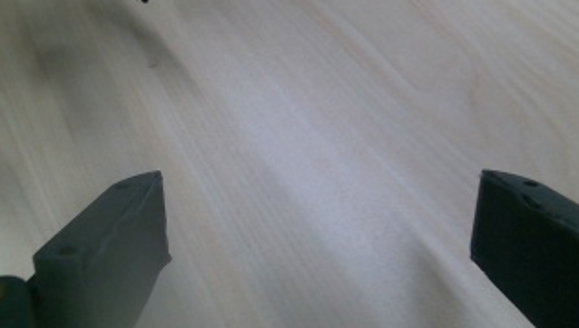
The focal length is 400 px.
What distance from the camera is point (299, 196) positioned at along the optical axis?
5.54 inches

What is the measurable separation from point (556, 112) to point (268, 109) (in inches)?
4.19

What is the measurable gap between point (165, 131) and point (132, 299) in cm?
9.1

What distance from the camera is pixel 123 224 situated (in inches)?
2.91

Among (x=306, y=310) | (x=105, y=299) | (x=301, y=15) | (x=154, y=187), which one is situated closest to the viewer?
(x=105, y=299)

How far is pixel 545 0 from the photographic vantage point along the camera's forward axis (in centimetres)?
17.0

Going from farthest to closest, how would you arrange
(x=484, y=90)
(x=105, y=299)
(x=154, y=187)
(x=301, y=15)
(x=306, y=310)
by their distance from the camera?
(x=301, y=15) > (x=484, y=90) > (x=306, y=310) > (x=154, y=187) > (x=105, y=299)

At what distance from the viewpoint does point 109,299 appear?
0.224 feet

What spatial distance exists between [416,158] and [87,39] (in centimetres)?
15.7

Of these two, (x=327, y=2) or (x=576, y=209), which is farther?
(x=327, y=2)

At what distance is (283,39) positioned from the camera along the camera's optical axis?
174mm

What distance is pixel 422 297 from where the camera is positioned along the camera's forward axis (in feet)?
0.401

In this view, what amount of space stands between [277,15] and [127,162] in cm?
9.2

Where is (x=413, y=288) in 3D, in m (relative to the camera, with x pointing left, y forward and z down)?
(-0.038, 0.124, 0.039)

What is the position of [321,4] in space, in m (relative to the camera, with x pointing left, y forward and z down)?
(-0.015, 0.181, -0.072)

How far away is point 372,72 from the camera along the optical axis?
162 mm

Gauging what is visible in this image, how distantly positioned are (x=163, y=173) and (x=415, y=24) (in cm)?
12.1

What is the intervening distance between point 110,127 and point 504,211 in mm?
144

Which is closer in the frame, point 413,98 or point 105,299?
point 105,299

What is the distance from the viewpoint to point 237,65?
0.557 ft

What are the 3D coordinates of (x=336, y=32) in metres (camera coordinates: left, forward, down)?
(-0.020, 0.173, -0.057)

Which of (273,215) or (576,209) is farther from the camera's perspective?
(273,215)

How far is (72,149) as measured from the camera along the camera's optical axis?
0.158m
